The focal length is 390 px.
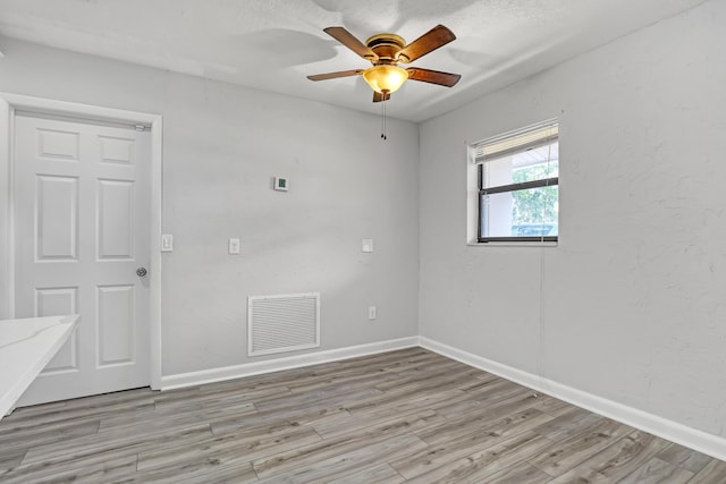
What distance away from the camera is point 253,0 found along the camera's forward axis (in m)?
2.14

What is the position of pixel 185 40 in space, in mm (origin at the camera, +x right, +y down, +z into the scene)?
(-1172, -1333, 2551)

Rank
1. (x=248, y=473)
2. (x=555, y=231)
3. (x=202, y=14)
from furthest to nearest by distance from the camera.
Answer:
(x=555, y=231) → (x=202, y=14) → (x=248, y=473)

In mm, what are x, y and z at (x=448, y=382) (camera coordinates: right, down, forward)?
(697, 1144, 3143)

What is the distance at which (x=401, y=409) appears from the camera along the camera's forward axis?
264 cm

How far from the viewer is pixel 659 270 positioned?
2314 millimetres

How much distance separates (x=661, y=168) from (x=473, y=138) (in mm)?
1569

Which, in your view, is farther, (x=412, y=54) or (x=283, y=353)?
(x=283, y=353)

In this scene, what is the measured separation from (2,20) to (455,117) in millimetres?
3400

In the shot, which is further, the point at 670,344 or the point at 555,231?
the point at 555,231

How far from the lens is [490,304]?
3.41 m

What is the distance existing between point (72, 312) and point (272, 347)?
1496 mm

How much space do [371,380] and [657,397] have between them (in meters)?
1.92

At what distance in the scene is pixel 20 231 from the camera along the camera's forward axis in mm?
2617

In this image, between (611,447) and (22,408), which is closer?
(611,447)

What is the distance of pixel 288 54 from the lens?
2.74 m

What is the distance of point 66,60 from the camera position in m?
2.69

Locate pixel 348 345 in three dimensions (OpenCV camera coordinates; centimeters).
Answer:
(-14, 102, 380)

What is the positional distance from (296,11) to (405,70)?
72 centimetres

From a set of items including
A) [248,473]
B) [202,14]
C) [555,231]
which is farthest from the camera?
[555,231]

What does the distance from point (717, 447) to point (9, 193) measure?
450 centimetres

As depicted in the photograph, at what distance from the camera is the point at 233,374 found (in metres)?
3.22

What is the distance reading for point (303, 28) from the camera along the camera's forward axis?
94.7 inches
